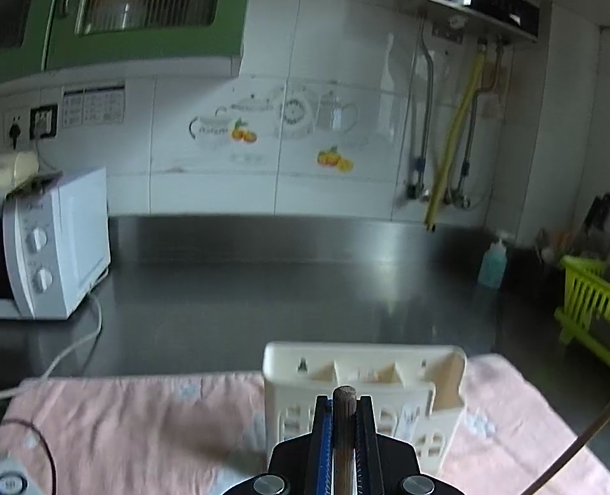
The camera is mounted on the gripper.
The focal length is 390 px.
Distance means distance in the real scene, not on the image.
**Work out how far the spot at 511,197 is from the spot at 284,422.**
39.5 inches

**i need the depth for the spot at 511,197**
40.9 inches

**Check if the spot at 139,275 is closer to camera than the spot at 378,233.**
Yep

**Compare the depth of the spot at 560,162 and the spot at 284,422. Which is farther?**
The spot at 560,162

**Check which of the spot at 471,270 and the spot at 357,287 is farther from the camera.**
The spot at 471,270

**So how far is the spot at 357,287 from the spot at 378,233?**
9.0 inches

